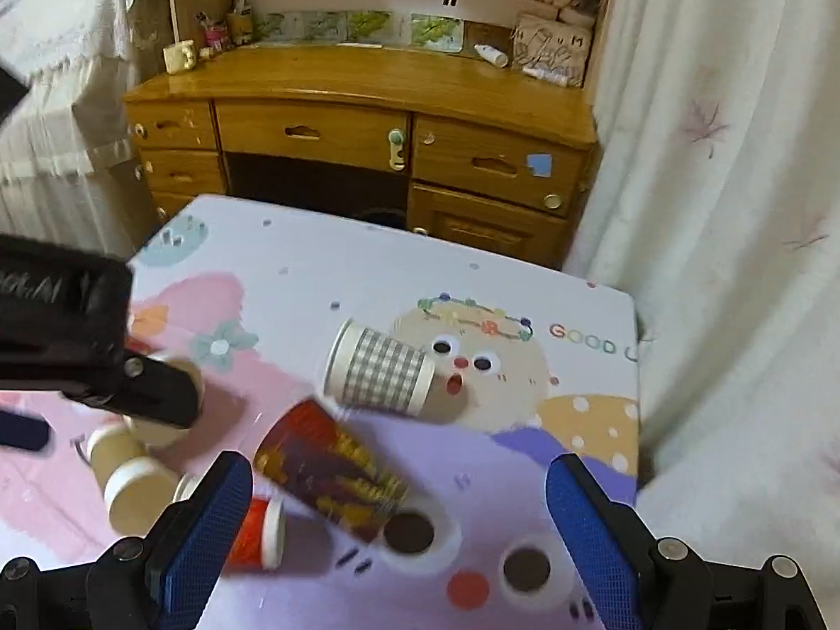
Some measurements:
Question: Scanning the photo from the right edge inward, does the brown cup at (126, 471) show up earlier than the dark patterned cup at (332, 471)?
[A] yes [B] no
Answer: [B] no

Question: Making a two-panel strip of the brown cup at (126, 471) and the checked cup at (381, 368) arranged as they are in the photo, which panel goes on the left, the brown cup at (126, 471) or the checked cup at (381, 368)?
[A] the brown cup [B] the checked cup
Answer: [A] the brown cup

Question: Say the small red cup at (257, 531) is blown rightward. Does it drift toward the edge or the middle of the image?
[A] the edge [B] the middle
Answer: [B] the middle

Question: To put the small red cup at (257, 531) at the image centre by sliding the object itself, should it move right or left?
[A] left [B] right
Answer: [B] right

